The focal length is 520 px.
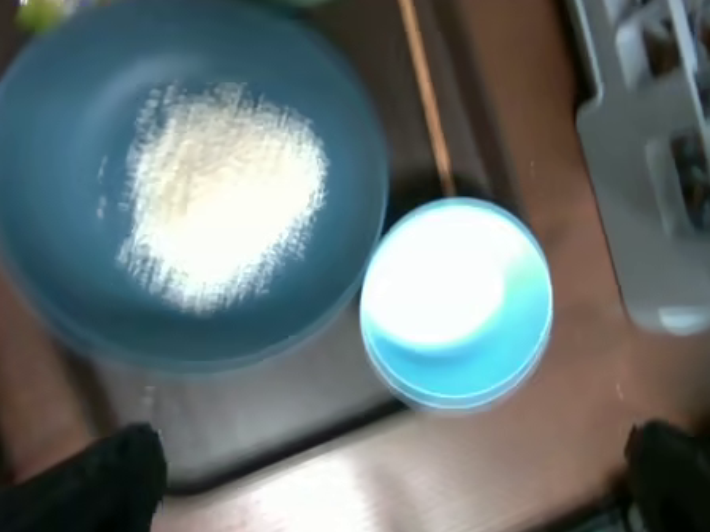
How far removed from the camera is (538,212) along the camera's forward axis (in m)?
0.355

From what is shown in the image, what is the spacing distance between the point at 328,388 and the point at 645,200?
24.0cm

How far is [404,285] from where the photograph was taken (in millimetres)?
336

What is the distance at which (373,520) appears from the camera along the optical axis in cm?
34.8

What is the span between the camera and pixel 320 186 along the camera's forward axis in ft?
1.080

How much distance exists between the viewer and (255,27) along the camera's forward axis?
291 mm

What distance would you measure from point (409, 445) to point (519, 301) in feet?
0.404

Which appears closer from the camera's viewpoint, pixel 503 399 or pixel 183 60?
pixel 183 60

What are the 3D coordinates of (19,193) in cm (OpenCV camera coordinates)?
(-17.6, -3.8, 28.3)

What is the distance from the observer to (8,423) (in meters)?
0.314

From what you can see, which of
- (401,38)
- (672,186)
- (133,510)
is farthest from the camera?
(401,38)

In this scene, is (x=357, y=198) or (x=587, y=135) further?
(x=587, y=135)

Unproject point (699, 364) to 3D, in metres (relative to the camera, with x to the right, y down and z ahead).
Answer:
(0.269, 0.077, 0.379)

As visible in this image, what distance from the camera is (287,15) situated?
324 millimetres

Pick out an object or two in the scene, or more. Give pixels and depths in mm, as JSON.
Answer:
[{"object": "dark-blue dish", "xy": [34, 171], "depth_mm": 288}]

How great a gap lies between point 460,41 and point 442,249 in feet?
0.458

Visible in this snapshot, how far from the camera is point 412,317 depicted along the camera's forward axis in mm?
341

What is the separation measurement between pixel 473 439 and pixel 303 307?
0.508ft
